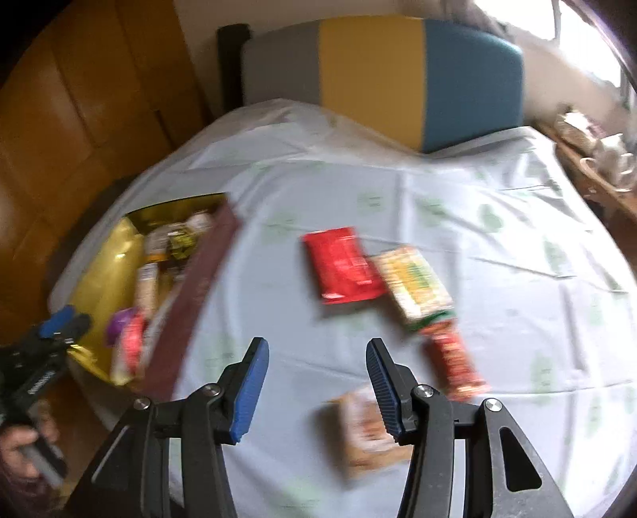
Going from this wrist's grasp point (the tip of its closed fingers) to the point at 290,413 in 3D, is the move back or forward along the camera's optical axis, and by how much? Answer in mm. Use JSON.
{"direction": "forward", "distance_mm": 62}

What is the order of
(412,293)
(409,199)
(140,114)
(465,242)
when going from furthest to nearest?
(140,114), (409,199), (465,242), (412,293)

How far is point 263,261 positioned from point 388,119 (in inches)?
29.28

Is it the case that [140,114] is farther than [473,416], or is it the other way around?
[140,114]

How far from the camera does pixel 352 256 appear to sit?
0.875 feet

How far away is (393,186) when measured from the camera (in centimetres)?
34.7

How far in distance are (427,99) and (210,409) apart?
92.0 cm

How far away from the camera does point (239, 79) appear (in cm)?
80.7

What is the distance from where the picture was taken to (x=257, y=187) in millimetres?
388

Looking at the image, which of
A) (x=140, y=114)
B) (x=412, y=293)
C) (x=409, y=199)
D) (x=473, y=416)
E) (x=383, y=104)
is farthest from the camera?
(x=140, y=114)

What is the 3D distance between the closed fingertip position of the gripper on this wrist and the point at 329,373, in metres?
0.10

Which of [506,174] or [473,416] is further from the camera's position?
[506,174]

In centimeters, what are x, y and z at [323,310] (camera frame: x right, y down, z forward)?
(0.8, 3.2, 24.8)

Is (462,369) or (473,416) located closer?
(473,416)

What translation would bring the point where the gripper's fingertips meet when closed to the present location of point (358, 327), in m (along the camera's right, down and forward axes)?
(0.040, 0.011, 0.104)

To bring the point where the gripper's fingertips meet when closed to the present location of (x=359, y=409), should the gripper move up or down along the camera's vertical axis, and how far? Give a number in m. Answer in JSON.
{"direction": "down", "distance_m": 0.063}

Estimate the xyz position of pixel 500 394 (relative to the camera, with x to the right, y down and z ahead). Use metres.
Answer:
(0.180, 0.112, 0.167)

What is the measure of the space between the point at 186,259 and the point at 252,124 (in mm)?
607

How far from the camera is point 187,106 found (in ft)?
3.31

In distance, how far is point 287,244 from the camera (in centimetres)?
30.5

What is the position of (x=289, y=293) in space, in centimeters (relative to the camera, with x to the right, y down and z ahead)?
(-2.8, 1.6, 26.4)

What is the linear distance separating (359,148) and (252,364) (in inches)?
30.18

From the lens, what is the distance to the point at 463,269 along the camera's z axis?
0.25 meters

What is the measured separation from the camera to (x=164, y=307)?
0.24 m

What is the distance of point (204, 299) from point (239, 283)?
0.152 ft

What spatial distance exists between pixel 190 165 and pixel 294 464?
624mm

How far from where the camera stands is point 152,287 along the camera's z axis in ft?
0.87
